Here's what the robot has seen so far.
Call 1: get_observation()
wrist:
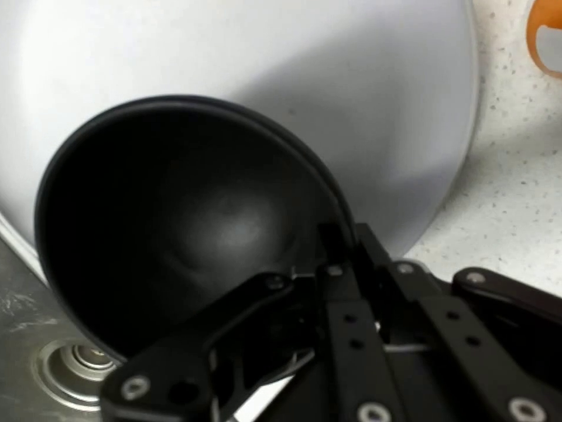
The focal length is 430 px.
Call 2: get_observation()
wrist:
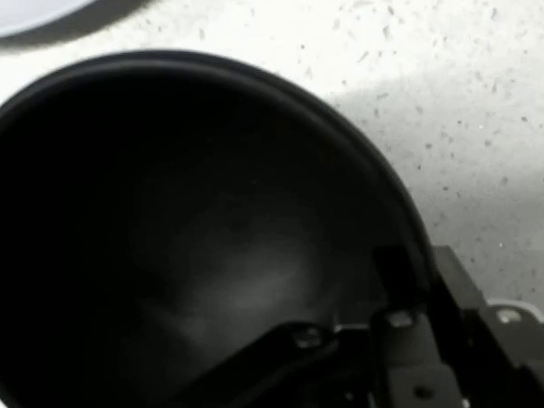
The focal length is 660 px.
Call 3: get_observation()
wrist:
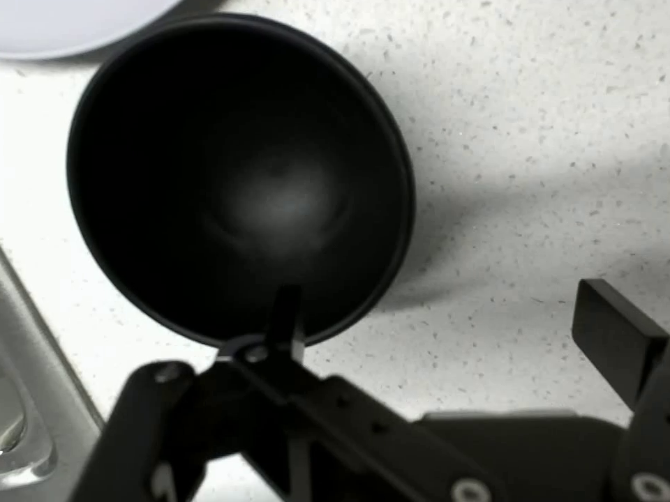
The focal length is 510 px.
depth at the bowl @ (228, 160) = 22.0 cm
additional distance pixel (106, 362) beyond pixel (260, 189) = 6.9 cm
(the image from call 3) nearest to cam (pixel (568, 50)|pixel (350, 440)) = pixel (350, 440)
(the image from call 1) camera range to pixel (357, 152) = 23.4 cm
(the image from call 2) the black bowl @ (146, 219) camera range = 20.3 cm
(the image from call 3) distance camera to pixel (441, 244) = 23.8 cm
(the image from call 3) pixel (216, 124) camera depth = 21.0 cm
